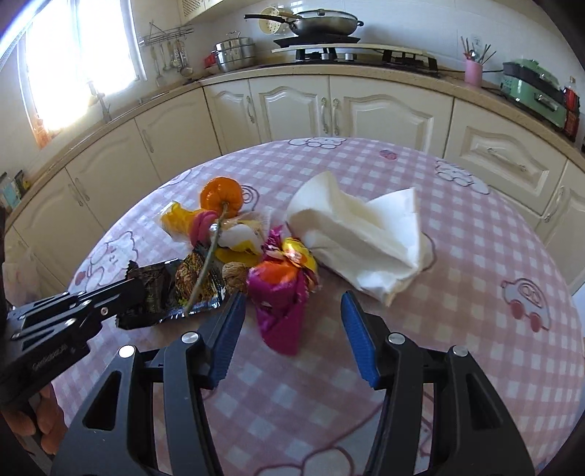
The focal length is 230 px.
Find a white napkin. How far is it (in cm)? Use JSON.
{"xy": [362, 242], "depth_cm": 11.9}
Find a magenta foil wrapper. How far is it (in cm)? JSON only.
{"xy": [281, 304], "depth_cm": 11.7}
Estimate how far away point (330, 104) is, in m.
0.683
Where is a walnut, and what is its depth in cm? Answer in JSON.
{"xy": [234, 273], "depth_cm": 14.6}
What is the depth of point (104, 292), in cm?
11.0
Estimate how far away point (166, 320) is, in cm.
13.8
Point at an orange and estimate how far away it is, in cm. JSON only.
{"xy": [220, 195], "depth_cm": 19.1}
